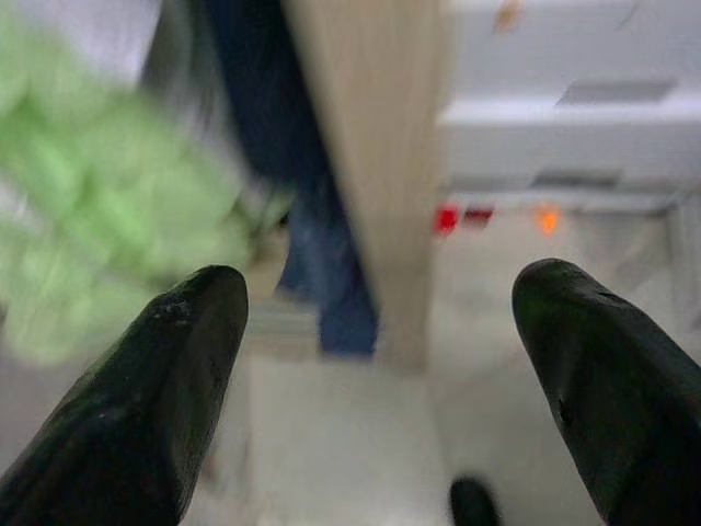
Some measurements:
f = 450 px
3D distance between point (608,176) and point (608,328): 708mm
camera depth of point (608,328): 69mm
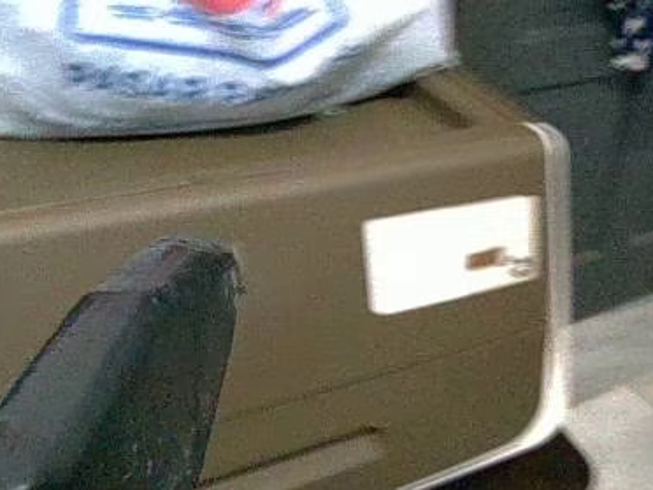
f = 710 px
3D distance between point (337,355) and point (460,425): 93mm
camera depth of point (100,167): 370mm
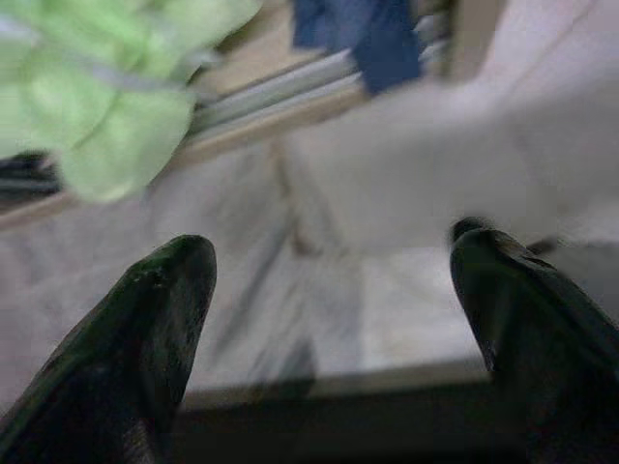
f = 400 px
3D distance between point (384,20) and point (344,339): 496mm
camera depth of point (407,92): 585mm
